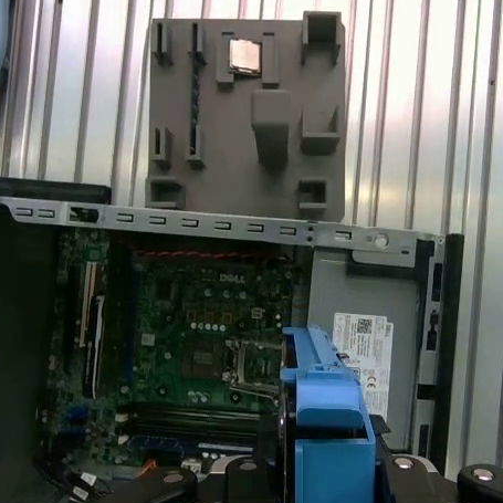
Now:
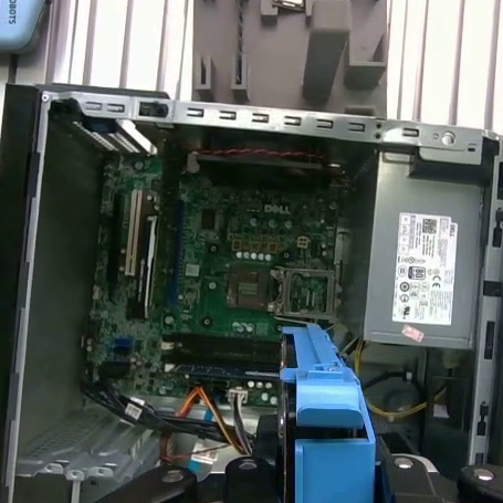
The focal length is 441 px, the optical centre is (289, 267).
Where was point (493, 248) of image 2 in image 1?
[427, 351]
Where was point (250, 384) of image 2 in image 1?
[204, 454]
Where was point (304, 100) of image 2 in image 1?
[262, 166]
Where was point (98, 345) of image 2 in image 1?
[55, 414]
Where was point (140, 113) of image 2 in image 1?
[71, 218]
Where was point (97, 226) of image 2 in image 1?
[52, 296]
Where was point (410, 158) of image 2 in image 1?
[345, 257]
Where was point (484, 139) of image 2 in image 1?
[418, 241]
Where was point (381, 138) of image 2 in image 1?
[313, 241]
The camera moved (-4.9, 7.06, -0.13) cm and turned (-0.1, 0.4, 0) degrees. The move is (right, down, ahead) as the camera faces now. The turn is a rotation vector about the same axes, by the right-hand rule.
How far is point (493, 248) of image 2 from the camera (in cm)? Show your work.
In image 1: (427, 351)
Lens distortion: small
Corrected for the turn = (427, 351) rotated by (0.1, -0.4, 0) degrees = (424, 350)
Disparity in y = 350 - 248 = 102 px
Pixels from centre = 350 - 267 = 83 px
Depth = (focal length * move down - pixels from centre * move ahead) / disparity = (441 * 7.06 - 83 * (-0.13)) / 102 = (3113.46 - (-10.79)) / 102 = 3124.25 / 102 = 30.6 cm
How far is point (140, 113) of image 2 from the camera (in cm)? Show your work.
In image 1: (71, 218)
Lens distortion: small
Corrected for the turn = (71, 218) rotated by (0.1, -0.4, 0) degrees = (67, 217)
Disparity in y = 217 - 113 = 104 px
Pixels from centre = 217 - 267 = -50 px
Depth = (focal length * move down - pixels from centre * move ahead) / disparity = (441 * 7.06 - (-50) * (-0.13)) / 104 = (3113.46 - 6.5) / 104 = 3106.96 / 104 = 29.9 cm
